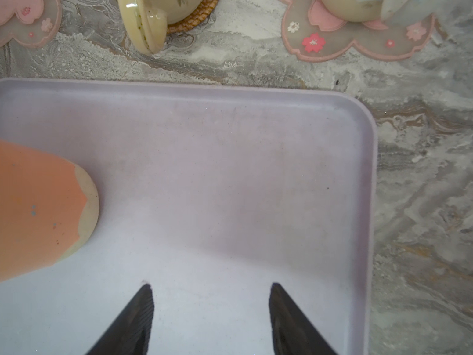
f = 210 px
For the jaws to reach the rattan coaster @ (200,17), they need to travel 0.010 metres to the left, 0.130 metres up and 0.181 metres forward.
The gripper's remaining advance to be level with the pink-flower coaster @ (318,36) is 0.156 metres.
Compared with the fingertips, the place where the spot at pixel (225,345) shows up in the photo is lower.
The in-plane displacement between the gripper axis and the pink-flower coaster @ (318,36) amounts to 0.097 metres to the right and 0.113 metres up.
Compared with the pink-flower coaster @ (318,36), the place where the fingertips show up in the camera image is lower.
